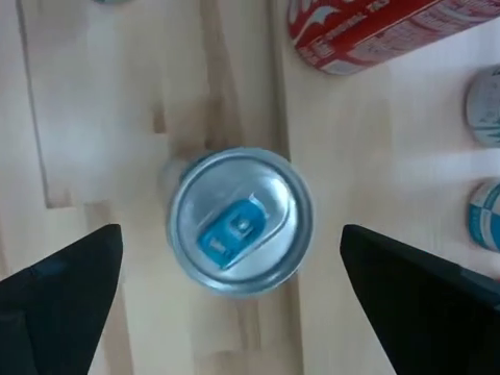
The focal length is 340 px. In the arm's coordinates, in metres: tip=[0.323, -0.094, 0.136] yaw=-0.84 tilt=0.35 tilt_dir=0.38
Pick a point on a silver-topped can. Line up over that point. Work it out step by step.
Silver-topped can: at (236, 196)
Where the gripper would land: (235, 238)
Offset right in the picture ~ 0.001 m
Offset up in the picture ~ 0.014 m
Picture right, in the arm's axes = (cos(yaw), sin(yaw)) = (cos(-0.84), sin(-0.84)) = (0.667, -0.745)
Picture up, in the arm's axes = (-sin(yaw), cos(yaw)) = (0.745, 0.667)
Move = offset right * picture right + offset up * picture up = 0.001 * (0.667, -0.745) + 0.014 * (0.745, 0.667) = (0.011, 0.009) m
Goal = tip + move = (0.323, -0.094) + (0.011, 0.009) = (0.334, -0.085) m
Distance to move = sqrt(0.011**2 + 0.009**2) = 0.014 m
Already lined up (within 0.02 m)? 0.014 < 0.02, so yes
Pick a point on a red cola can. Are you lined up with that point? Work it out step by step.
Red cola can: at (350, 34)
Where the gripper would land: (235, 238)
Offset right in the picture ~ 0.058 m
Offset up in the picture ~ 0.086 m
Picture right, in the arm's axes = (cos(yaw), sin(yaw)) = (cos(-0.84), sin(-0.84)) = (0.667, -0.745)
Picture up, in the arm's axes = (-sin(yaw), cos(yaw)) = (0.745, 0.667)
Move = offset right * picture right + offset up * picture up = 0.058 * (0.667, -0.745) + 0.086 * (0.745, 0.667) = (0.103, 0.014) m
Goal = tip + move = (0.323, -0.094) + (0.103, 0.014) = (0.426, -0.080) m
Distance to move = sqrt(0.103**2 + 0.014**2) = 0.104 m
Lined up (within 0.02 m)? 0.104 >= 0.02, so no
